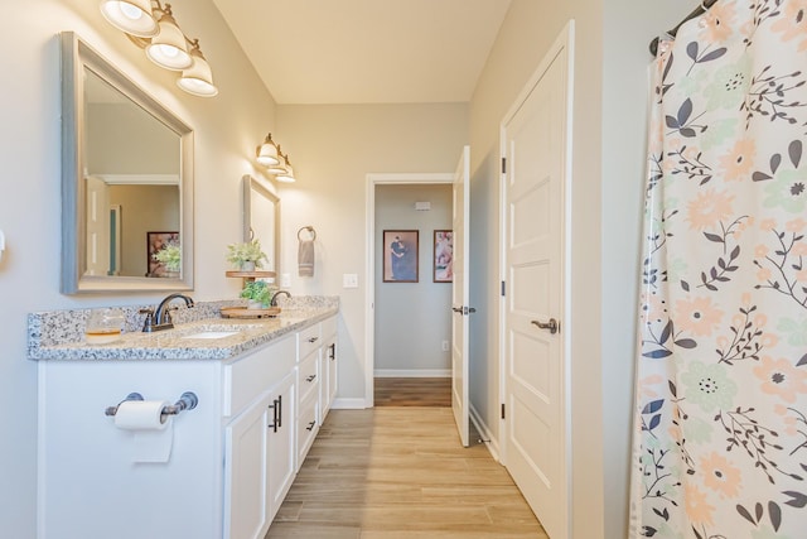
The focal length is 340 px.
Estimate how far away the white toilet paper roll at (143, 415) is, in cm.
92.1
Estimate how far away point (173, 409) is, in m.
0.977
